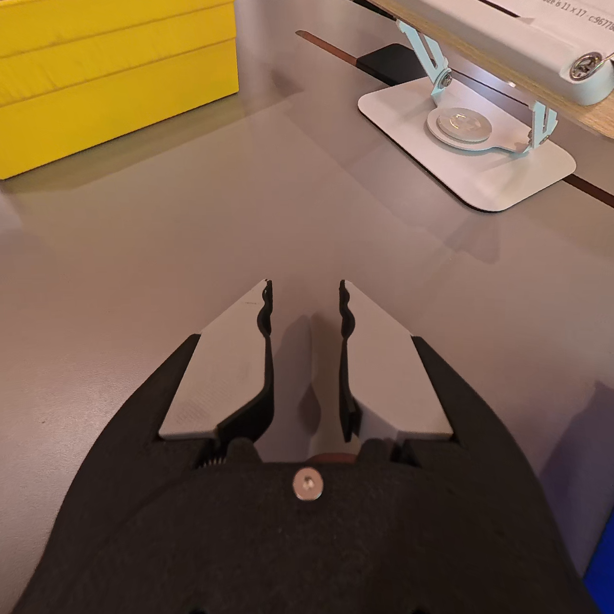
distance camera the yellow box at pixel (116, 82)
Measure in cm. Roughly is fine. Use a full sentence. The camera sees the yellow box at pixel (116, 82) at a depth of 24 cm.
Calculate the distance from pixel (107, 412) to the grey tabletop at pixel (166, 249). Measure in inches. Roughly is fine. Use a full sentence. The straight-line distance between pixel (107, 412) and the grey tabletop at pixel (166, 249) is 5 in.
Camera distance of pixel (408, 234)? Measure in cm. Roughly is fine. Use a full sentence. Measured from the camera, pixel (408, 234) is 24 cm away.
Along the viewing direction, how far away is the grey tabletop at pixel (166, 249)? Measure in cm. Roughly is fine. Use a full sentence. From the lens, the grey tabletop at pixel (166, 249) is about 21 cm away.
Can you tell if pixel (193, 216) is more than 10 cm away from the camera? Yes.
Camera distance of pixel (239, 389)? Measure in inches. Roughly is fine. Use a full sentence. The estimated depth of pixel (239, 389) from the camera is 3 in.
